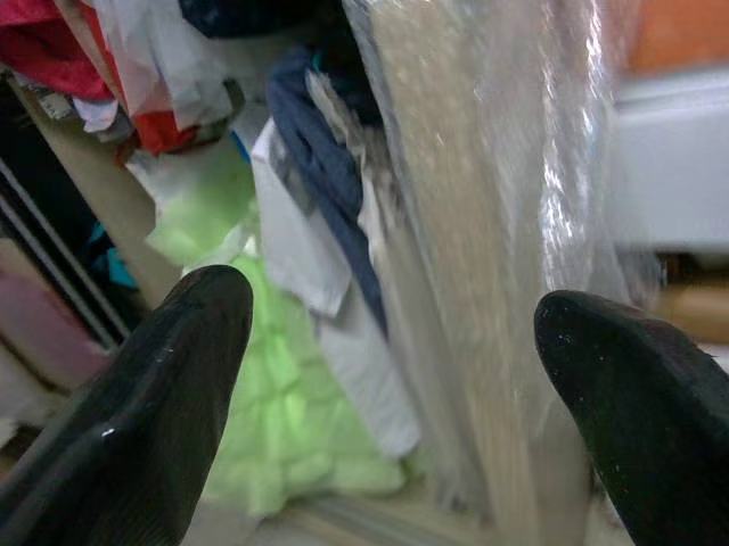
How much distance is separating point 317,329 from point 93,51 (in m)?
0.397

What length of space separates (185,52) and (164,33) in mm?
24

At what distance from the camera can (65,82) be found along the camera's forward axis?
1.828 ft

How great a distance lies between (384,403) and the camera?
623mm

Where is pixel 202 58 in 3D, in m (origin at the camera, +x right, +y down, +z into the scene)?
(-0.172, -0.223, 0.481)

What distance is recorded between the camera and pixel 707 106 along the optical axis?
38.3cm

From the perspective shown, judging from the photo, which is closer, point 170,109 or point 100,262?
point 170,109

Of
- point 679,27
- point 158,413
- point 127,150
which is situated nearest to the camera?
point 158,413

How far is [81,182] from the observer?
0.866m

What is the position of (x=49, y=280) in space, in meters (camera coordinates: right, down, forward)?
(-0.587, 0.016, 0.852)

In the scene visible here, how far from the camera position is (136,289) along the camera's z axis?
1010 mm

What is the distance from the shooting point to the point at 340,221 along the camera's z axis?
47.3cm

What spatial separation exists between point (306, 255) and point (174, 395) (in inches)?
18.53

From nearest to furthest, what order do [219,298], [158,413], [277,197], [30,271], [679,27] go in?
[158,413] < [219,298] < [679,27] < [277,197] < [30,271]

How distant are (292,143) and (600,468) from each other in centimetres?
43.1

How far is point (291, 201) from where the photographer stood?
506 millimetres

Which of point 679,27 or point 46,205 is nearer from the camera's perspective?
point 679,27

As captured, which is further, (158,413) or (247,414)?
(247,414)

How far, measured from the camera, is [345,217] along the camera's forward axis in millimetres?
472

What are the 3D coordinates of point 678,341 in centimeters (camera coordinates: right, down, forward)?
(4.7, 1.1, 7.0)

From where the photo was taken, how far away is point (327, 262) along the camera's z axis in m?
0.540

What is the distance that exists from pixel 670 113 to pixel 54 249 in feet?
3.120
